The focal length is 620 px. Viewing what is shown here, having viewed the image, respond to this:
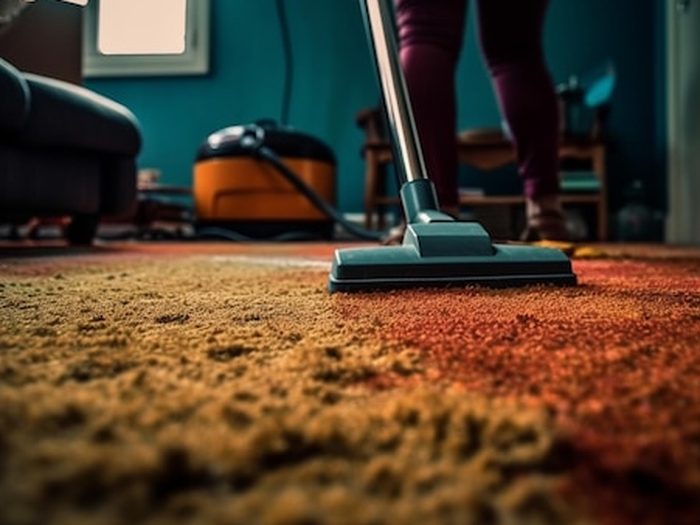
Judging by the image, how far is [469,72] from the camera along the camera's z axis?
2.70 meters

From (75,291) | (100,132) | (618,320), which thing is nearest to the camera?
(618,320)

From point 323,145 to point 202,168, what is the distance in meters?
0.47

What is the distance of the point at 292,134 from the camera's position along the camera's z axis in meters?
2.31

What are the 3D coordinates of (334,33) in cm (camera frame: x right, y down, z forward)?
(-7, -106, 286)

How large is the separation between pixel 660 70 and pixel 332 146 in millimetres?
1440

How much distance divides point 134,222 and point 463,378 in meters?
2.61

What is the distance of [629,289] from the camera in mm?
510

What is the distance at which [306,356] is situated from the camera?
257 mm

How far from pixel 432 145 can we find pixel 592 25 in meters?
2.08

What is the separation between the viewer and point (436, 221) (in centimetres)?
54

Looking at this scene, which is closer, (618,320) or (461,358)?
(461,358)

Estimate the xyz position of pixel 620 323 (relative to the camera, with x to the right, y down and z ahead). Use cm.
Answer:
(15, 3, 33)

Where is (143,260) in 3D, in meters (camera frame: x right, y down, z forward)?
(-0.34, 0.00, 1.03)

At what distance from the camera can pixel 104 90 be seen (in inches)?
121

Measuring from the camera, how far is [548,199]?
3.78ft

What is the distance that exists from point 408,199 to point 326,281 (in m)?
0.12

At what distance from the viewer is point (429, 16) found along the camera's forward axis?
90 centimetres

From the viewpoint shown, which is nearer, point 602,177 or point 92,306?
point 92,306

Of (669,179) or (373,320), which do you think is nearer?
(373,320)

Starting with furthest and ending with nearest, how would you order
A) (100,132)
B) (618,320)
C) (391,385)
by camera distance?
1. (100,132)
2. (618,320)
3. (391,385)

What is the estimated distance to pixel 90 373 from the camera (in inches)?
9.3

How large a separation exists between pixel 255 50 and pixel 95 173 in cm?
156
